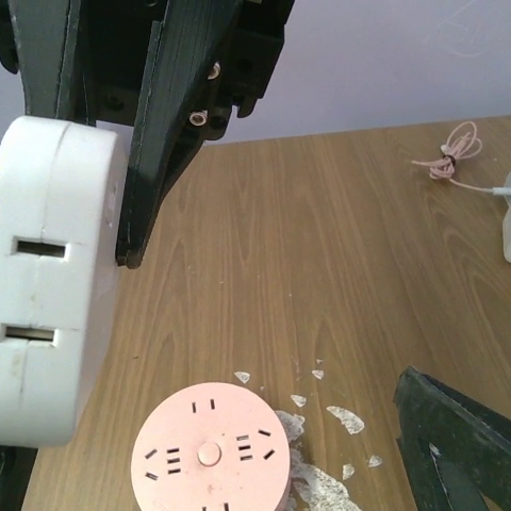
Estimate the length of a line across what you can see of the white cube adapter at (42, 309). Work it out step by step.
True size ≈ 5.3 cm
Endpoints: (24, 446), (68, 122)
Size in the image = √((68 − 24)² + (446 − 122)²) = 327 px
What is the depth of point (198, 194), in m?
0.518
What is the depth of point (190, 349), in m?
0.354
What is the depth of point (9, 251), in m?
0.061
